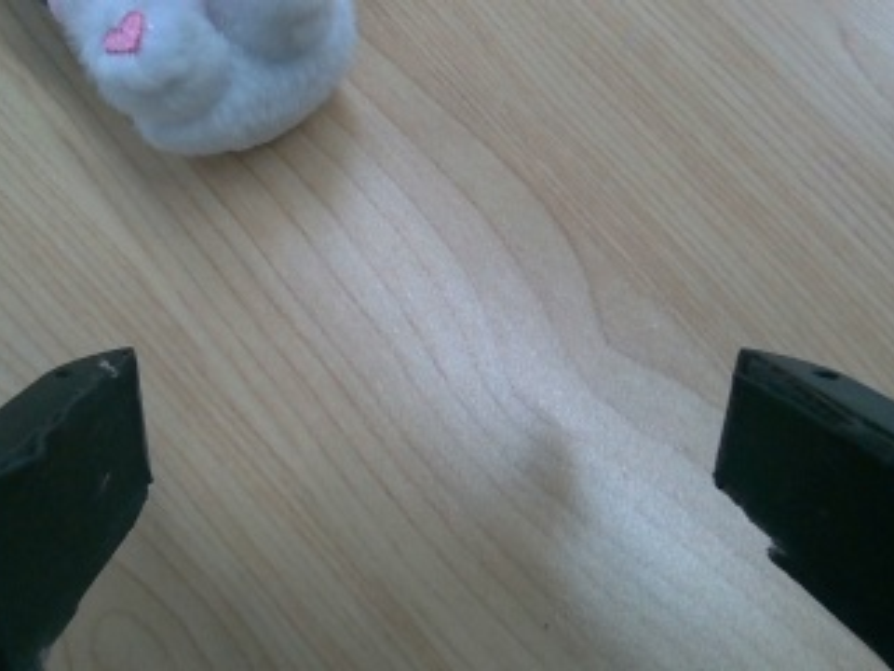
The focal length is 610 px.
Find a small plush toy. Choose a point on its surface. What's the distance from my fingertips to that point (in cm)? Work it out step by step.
Where the fingertips would meet: pixel (424, 370), depth ≈ 11.2 cm
Small plush toy: pixel (219, 71), depth ≈ 11.2 cm
Forward = object depth − fingertip depth = 11.2 − 11.2 = 0.0 cm
Right of the fingertips ≈ -3.8 cm
Down from the fingertips ≈ -5.5 cm
Distance = √(forward² + right² + down²) = √(0.0² + (-3.8)² + (-5.5)²) = 6.7 cm
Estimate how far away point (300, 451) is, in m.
0.132
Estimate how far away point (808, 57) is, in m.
0.159
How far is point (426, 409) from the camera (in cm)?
13.4
